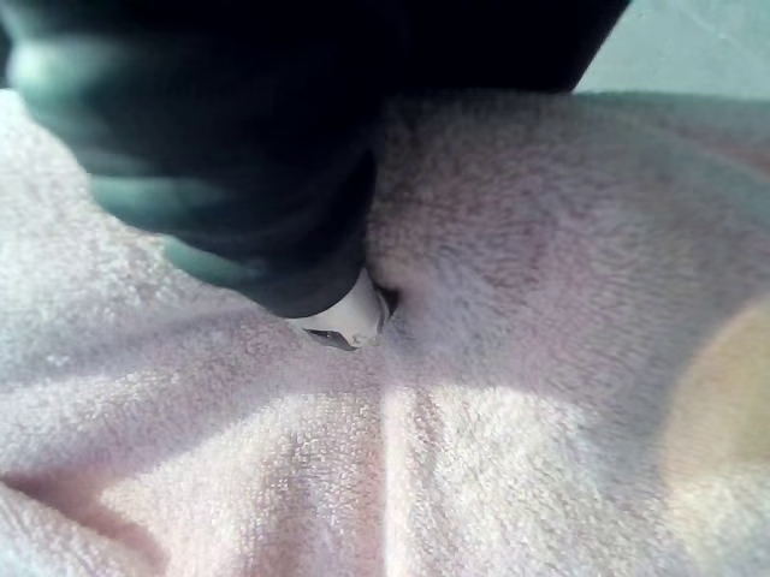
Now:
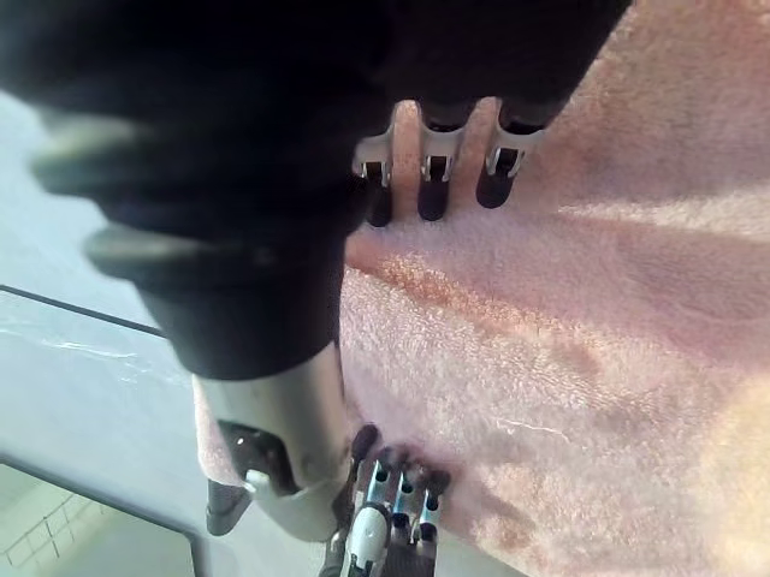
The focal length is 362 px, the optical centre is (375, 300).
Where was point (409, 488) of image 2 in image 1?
out of view
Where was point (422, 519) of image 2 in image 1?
out of view
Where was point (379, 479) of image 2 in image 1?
out of view
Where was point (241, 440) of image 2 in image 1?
on the gripper
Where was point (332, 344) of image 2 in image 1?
on the gripper
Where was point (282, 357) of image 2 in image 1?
on the gripper
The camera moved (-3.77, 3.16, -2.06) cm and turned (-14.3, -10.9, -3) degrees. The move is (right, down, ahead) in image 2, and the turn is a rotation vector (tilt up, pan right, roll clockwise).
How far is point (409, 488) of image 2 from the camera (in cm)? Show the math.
Match in image 1: out of view, so can't triangulate
Depth ≈ 22.8 cm
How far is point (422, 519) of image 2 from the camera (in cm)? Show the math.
Match in image 1: out of view, so can't triangulate
Depth ≈ 21.8 cm
